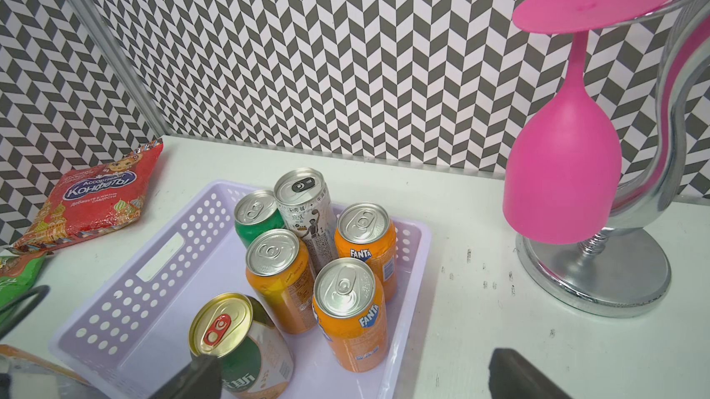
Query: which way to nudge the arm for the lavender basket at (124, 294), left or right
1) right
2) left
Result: 2
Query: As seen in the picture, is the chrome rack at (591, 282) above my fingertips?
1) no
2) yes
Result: 2
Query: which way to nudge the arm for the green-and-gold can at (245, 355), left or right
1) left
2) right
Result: 1
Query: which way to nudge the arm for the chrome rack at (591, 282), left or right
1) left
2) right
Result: 2
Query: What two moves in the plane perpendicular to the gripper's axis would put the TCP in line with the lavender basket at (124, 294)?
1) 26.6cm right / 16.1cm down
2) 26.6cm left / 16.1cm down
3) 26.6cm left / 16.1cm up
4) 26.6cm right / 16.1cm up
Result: 2
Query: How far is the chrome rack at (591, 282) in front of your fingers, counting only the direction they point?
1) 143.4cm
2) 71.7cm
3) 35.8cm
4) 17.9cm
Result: 4
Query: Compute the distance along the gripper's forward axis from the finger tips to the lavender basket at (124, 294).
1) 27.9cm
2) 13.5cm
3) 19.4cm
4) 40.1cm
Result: 3
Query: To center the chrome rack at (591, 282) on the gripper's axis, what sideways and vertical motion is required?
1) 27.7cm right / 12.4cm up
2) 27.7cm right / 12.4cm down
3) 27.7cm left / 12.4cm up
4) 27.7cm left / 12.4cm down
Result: 2
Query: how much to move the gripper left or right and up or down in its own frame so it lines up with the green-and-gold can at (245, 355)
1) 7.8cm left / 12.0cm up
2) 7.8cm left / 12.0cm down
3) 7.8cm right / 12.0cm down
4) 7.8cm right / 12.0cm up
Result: 2
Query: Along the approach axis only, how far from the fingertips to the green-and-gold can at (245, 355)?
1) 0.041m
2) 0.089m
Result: 2
